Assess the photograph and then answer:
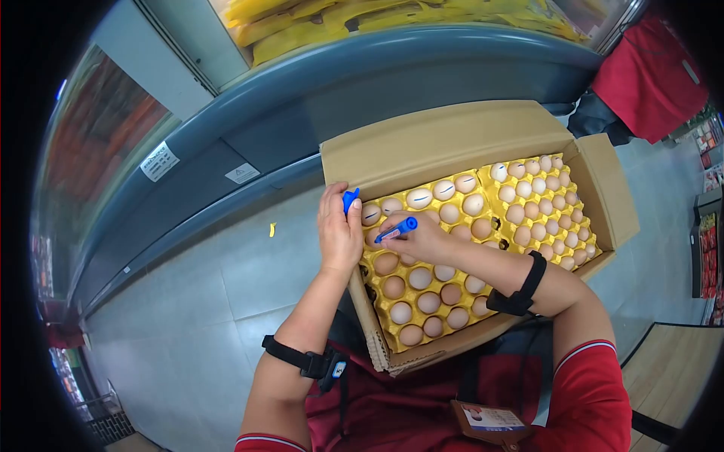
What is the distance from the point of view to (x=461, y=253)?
0.319 metres

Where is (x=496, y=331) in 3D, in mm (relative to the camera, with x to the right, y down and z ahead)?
(199, 171, 357)

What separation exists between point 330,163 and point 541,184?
48.0 cm

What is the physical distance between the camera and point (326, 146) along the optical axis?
0.440 metres

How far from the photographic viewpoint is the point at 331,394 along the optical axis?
37.6cm

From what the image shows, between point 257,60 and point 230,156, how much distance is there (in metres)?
0.199

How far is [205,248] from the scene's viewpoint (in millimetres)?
748

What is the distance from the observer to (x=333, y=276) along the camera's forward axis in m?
0.315

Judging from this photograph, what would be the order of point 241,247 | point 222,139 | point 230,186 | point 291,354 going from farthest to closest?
1. point 241,247
2. point 230,186
3. point 222,139
4. point 291,354

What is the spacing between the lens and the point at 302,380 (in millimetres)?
240

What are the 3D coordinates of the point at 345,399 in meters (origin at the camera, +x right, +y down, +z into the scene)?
(-0.077, 0.310, 0.356)

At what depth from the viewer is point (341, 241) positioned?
31.5 centimetres

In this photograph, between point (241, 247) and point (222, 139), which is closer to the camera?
point (222, 139)

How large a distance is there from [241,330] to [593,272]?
1.115 metres

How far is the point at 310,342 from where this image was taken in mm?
265

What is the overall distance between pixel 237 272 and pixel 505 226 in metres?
0.867

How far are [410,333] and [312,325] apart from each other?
0.679 feet

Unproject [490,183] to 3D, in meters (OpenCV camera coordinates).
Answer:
(0.234, -0.118, 0.472)

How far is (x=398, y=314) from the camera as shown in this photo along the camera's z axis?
16.15 inches

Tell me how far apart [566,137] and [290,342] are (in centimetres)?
73.6

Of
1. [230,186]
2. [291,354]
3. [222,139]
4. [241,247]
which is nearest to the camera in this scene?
[291,354]

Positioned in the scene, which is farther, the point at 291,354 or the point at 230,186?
the point at 230,186

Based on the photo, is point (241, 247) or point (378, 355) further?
point (241, 247)
